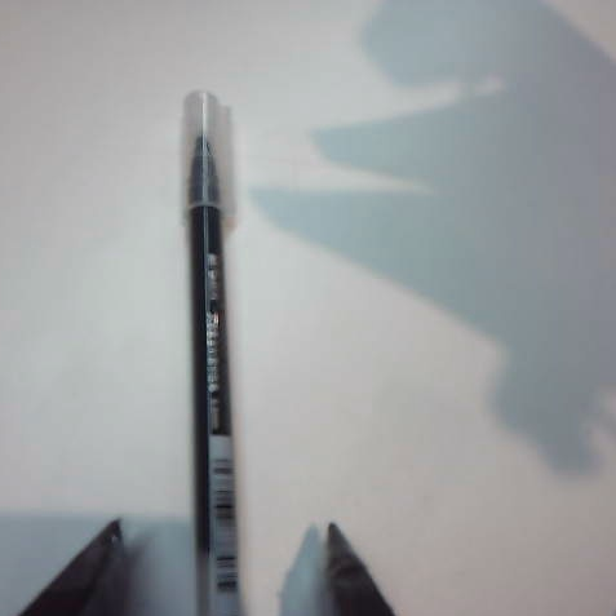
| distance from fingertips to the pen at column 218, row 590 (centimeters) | 1.3 |
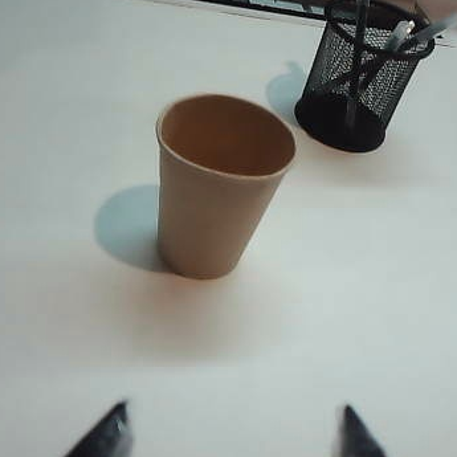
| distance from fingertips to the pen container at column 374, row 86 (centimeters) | 39.5 |
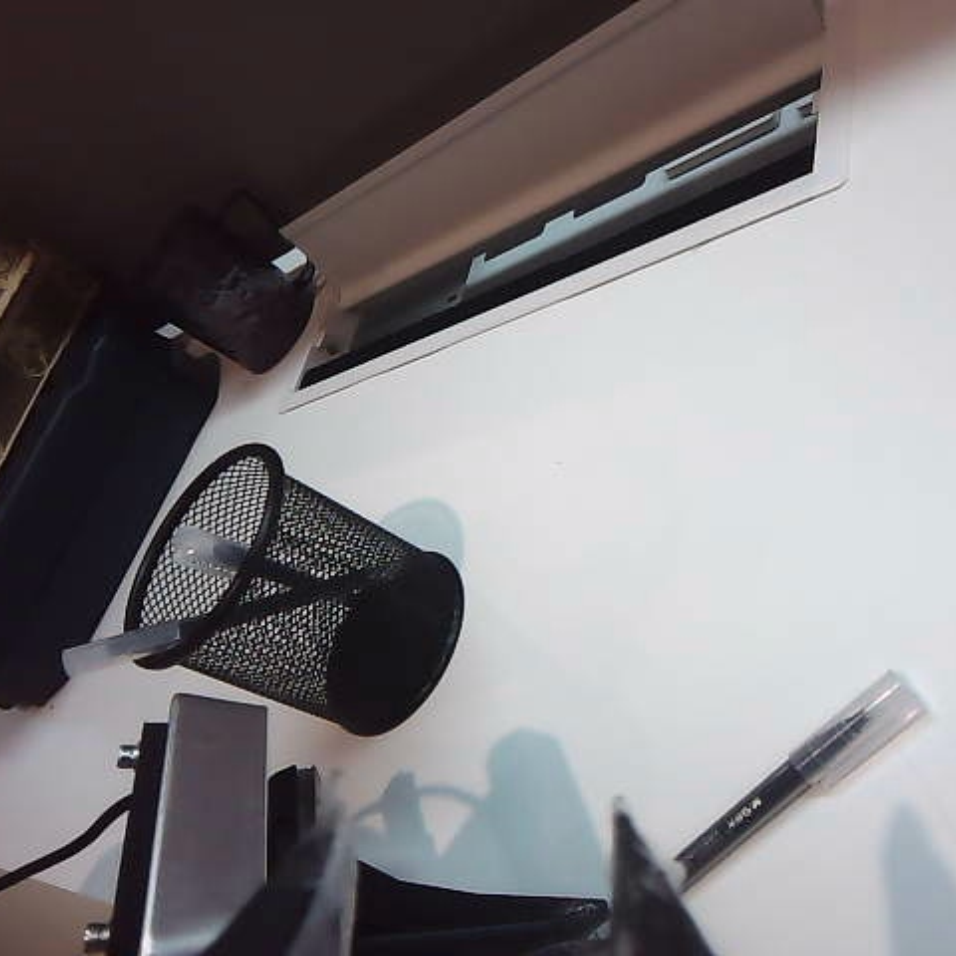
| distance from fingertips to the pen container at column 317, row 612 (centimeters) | 25.6 |
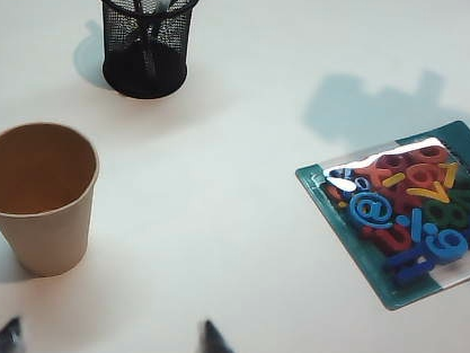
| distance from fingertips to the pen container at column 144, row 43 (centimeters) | 35.7 |
